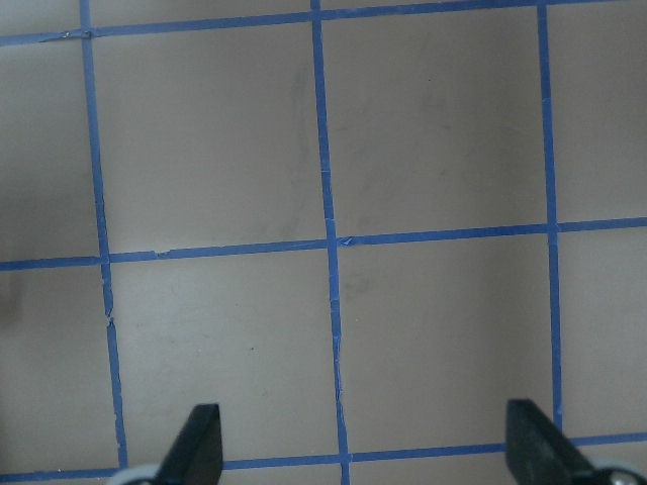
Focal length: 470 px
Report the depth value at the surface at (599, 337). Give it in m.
0.507
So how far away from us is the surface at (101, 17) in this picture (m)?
0.492
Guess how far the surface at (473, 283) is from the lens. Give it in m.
0.505
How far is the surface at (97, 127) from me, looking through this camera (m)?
0.497
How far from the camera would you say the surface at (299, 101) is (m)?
0.496
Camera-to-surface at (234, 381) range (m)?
0.509
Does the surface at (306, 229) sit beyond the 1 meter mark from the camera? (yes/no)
no
